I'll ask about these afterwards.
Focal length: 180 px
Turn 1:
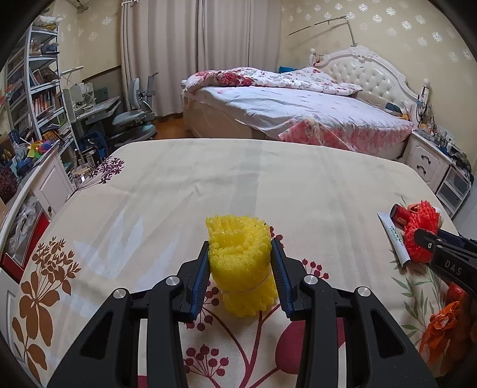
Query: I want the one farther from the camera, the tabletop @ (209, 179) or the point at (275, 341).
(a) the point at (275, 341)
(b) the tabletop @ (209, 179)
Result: b
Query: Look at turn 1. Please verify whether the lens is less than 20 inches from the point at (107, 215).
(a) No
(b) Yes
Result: b
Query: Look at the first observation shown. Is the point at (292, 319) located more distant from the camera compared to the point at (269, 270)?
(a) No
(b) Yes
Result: a
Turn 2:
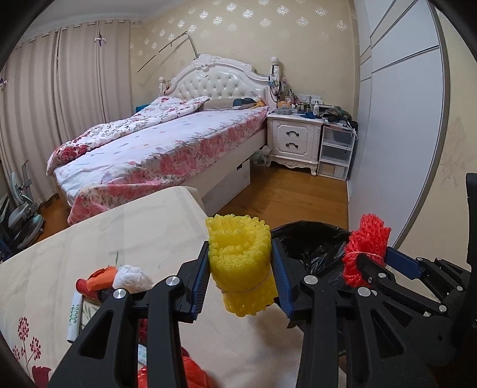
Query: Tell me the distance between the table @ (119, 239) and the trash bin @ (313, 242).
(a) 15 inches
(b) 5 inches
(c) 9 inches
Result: a
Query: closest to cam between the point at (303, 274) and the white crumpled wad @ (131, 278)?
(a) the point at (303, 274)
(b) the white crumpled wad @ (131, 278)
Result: a
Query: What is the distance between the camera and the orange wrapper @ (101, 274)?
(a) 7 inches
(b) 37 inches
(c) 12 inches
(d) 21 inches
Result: a
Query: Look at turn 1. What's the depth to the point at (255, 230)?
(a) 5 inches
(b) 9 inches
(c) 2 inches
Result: a
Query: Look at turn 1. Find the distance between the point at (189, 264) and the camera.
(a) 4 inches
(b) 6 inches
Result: a
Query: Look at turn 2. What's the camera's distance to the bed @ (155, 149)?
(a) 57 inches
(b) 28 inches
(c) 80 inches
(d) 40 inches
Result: b
